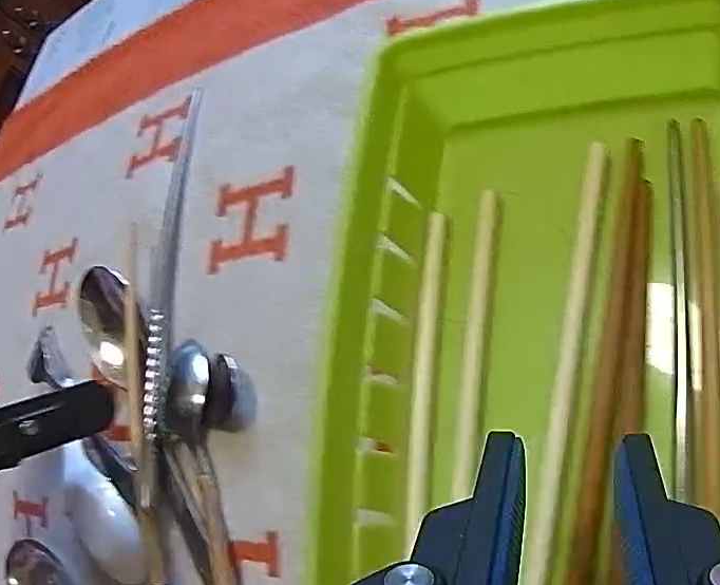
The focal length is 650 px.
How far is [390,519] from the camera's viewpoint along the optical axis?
0.597 ft

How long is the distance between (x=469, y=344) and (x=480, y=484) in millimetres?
99

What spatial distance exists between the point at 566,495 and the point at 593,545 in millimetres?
17

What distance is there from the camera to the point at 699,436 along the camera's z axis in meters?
0.150

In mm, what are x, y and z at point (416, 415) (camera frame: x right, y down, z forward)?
(17, 37, 196)

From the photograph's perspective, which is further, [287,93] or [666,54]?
[287,93]

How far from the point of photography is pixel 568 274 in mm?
190

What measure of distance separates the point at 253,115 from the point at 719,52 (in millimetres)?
214

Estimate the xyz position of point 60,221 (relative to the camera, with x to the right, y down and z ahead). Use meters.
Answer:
(-0.200, -0.045, 0.392)

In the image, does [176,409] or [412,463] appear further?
[176,409]

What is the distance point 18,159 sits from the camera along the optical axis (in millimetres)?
483

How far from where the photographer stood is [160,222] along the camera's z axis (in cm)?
32.1

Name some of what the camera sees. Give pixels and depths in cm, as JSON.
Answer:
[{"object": "green tray", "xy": [569, 50], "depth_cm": 18.8}]

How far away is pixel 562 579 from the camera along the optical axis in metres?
0.159

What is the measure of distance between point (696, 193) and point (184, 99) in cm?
28.2

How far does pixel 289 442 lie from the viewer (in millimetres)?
231

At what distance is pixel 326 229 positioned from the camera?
0.833 ft

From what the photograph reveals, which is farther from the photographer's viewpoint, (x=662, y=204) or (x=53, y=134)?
(x=53, y=134)
